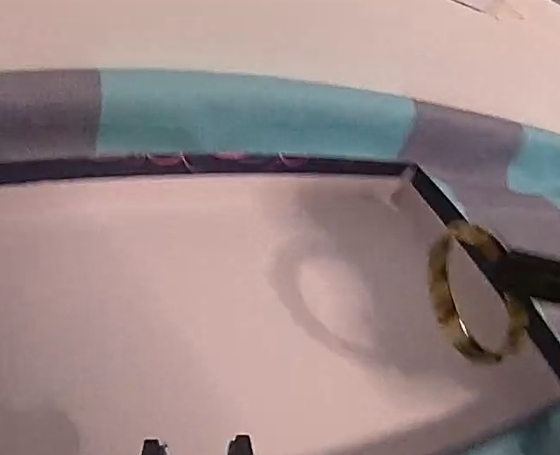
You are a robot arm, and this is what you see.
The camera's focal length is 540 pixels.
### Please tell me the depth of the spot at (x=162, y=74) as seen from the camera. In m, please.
~0.326 meters

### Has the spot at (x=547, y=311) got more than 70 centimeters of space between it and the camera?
nope

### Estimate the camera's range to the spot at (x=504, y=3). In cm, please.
~42.2 centimeters

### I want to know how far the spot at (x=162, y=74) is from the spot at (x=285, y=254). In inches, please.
~5.5 inches

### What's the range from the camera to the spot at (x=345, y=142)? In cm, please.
~41.3 centimeters

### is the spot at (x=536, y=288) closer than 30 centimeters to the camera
yep

